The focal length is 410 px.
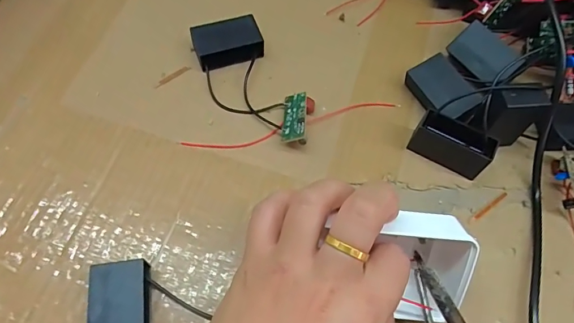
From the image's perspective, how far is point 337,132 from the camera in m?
0.287

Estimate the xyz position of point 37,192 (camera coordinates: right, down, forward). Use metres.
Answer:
(-0.154, 0.019, 0.255)

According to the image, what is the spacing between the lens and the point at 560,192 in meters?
0.273

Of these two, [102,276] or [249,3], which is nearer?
[102,276]

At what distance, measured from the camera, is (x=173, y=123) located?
28.6cm

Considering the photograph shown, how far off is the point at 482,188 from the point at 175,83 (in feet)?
0.732

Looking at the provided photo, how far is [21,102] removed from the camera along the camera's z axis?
281 mm

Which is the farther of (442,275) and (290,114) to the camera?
(290,114)

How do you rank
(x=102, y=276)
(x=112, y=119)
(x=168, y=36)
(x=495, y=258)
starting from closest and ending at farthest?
1. (x=102, y=276)
2. (x=495, y=258)
3. (x=112, y=119)
4. (x=168, y=36)

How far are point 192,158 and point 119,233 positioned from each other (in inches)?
2.50

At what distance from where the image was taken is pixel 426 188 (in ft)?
0.886

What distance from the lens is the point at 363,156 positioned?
28.1 cm

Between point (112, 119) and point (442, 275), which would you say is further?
point (112, 119)

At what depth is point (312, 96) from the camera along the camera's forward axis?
0.296 meters

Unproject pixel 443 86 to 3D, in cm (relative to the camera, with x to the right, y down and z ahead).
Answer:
(10.7, -5.1, 28.4)

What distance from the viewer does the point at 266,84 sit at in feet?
0.982

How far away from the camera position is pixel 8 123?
27.5 cm

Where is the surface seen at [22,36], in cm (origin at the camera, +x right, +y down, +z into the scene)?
(-19.9, -9.4, 31.3)

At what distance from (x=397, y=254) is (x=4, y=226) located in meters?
0.225

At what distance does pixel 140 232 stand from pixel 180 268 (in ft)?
0.108

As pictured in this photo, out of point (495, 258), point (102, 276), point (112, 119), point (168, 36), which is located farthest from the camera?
point (168, 36)

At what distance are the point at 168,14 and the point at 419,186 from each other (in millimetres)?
231

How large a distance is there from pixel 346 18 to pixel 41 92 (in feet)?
0.767
